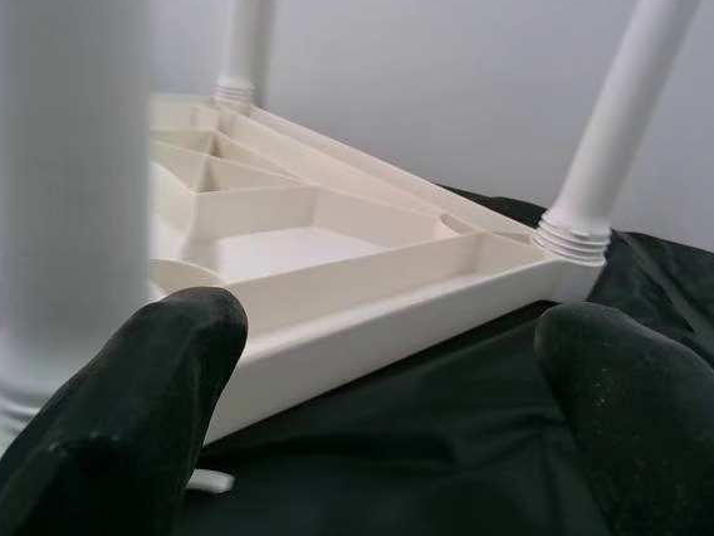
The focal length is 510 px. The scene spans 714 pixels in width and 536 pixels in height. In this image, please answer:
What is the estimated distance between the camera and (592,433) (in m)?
0.080

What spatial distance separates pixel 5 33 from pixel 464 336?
0.266 meters

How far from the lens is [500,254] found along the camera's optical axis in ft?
1.267

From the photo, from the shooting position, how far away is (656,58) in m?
0.325

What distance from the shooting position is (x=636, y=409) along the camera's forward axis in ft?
0.229

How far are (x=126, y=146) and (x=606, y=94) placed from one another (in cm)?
32.8

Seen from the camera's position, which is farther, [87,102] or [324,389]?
[324,389]

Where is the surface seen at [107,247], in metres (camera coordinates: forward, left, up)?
(0.129, 0.064, 0.005)

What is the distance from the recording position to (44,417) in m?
0.059

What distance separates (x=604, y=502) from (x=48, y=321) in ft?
0.435

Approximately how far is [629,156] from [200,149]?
370 millimetres

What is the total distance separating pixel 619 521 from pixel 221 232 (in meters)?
0.322

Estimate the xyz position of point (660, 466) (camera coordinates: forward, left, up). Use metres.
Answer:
(0.065, -0.039, -0.025)

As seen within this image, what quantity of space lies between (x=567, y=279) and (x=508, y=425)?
178mm

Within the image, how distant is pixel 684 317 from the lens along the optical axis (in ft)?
1.293

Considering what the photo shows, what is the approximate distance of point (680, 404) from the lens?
0.064 metres

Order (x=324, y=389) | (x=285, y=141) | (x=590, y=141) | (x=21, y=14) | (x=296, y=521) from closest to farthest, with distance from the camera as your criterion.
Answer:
(x=21, y=14)
(x=296, y=521)
(x=324, y=389)
(x=590, y=141)
(x=285, y=141)

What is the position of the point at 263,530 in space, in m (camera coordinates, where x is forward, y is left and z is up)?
(0.163, 0.030, -0.085)

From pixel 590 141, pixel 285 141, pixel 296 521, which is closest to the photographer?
pixel 296 521

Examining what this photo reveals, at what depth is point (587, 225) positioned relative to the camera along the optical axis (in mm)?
363

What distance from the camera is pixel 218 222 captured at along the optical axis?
1.161 ft

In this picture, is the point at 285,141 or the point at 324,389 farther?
the point at 285,141
